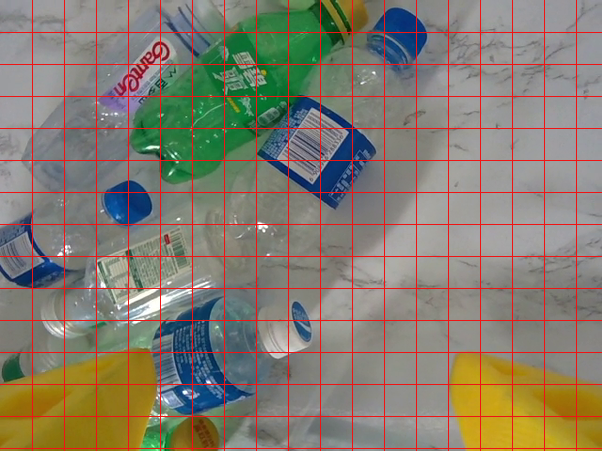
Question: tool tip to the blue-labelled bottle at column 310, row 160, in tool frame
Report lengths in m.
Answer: Right by 0.003 metres; up by 0.023 metres; forward by 0.122 metres

